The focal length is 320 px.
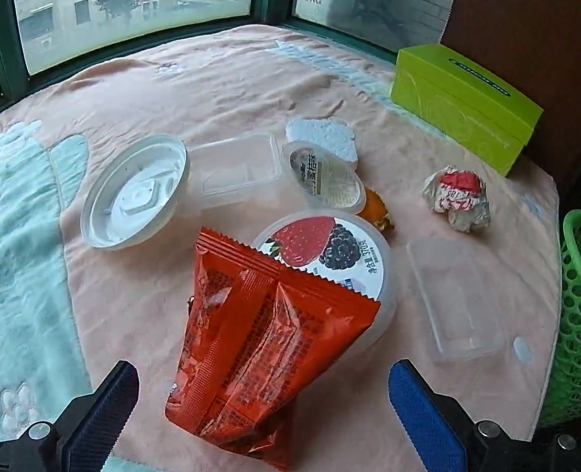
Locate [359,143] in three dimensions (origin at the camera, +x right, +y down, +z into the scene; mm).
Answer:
(75, -101, 335)

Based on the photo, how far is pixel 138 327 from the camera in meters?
0.168

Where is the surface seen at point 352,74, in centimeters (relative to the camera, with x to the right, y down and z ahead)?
(10.9, -27.8, 49.6)

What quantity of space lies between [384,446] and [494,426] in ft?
0.332

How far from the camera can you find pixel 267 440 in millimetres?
117

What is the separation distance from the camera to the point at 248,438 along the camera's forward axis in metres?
0.116

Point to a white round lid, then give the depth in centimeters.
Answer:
(136, 191), 21.2 centimeters

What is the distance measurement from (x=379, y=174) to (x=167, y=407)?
266 mm

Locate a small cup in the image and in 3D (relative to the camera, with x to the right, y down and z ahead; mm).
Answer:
(328, 175), at (27, -44, 230)

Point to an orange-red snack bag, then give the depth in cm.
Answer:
(257, 338), 12.7 cm

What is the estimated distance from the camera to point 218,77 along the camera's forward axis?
40.7 cm

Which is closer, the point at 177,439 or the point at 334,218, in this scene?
the point at 177,439

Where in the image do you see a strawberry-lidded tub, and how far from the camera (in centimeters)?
(330, 249), 18.2 centimeters

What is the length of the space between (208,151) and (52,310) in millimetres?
183

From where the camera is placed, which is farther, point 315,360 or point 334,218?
point 334,218

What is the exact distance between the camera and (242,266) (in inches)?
5.44

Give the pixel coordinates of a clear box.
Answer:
[236,170]

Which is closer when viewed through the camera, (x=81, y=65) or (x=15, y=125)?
(x=15, y=125)

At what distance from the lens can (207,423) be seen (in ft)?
0.382

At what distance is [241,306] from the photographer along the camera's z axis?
132mm

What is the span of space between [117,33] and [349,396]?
68.5 cm

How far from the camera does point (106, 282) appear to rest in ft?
0.601
